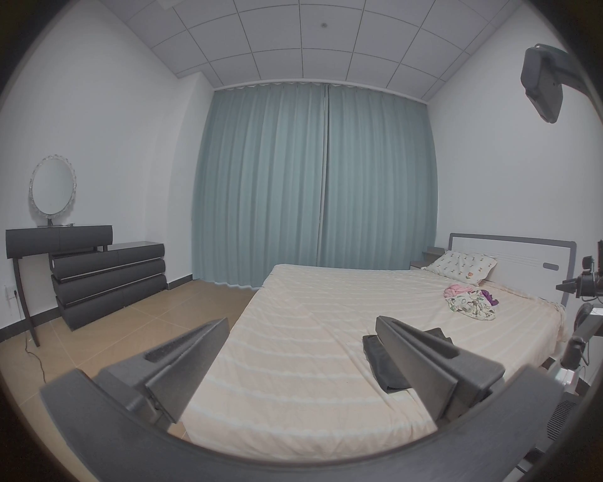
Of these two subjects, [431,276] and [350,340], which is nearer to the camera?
[350,340]

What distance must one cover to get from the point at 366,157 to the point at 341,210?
2.481 ft

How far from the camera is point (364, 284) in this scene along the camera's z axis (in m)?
1.129

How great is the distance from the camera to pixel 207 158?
1882mm

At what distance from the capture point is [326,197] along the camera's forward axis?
6.142ft

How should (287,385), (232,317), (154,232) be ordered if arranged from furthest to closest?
(154,232) → (232,317) → (287,385)

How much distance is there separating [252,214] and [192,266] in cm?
113.6

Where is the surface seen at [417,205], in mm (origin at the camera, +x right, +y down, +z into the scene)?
(1545, -472, 1834)

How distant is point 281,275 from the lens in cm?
122.9

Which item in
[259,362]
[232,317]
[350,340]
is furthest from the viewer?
[232,317]

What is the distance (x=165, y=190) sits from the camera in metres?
1.477

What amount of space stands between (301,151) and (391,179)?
1181mm

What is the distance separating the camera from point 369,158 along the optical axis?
1.813 m

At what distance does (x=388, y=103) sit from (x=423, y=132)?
65.5 centimetres

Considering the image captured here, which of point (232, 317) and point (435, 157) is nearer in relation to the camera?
point (232, 317)

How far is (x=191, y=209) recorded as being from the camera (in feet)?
6.245

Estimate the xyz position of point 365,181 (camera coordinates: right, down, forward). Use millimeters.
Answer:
(795, -723, 1837)

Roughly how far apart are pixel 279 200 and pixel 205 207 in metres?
0.992

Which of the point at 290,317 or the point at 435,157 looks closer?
the point at 290,317

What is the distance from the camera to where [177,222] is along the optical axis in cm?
168.7

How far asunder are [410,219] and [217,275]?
2.642 m

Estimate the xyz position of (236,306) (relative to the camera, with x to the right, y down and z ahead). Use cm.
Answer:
(-62.0, 63.6, 147.5)

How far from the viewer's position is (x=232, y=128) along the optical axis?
1.838 metres
